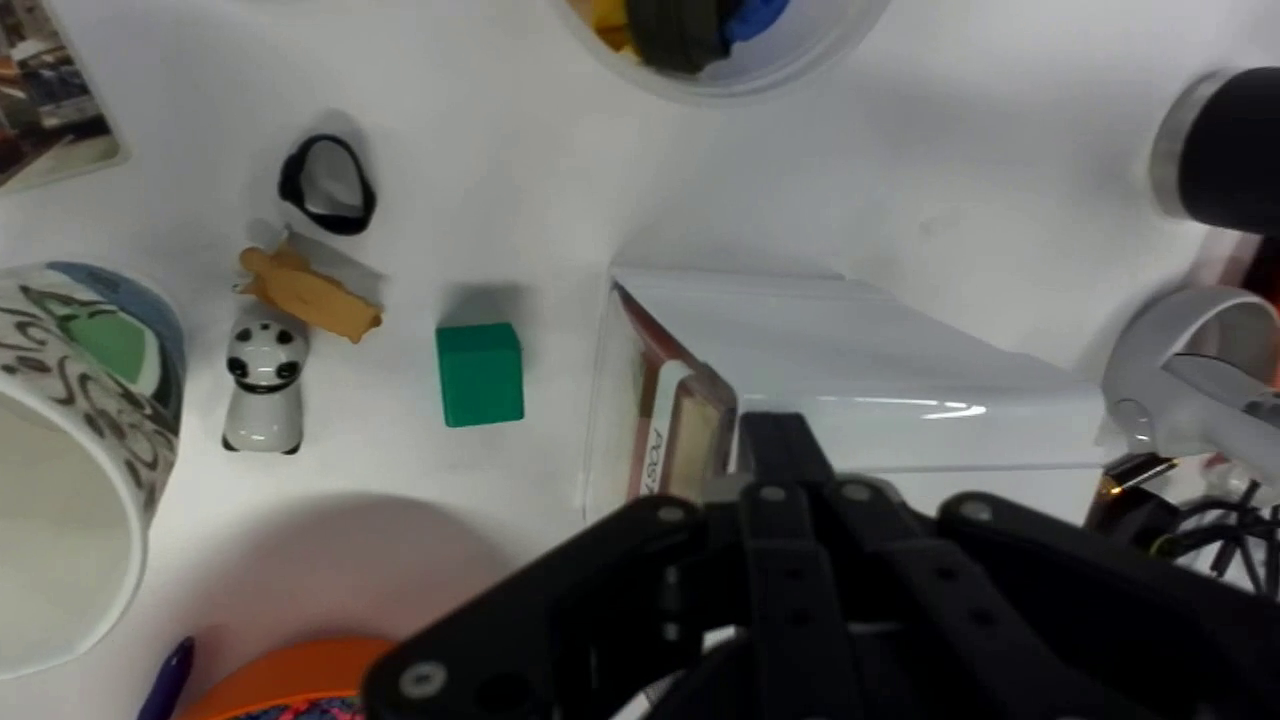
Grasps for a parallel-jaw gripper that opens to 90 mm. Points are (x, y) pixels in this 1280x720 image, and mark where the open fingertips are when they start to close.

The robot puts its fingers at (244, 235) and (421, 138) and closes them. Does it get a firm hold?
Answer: No

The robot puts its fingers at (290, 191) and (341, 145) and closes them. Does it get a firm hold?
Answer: No

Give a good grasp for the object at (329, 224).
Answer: [[221, 111], [422, 263]]

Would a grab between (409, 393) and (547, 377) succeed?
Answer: Yes

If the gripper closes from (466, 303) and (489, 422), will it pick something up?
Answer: No

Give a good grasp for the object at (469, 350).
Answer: [[409, 372], [543, 359]]

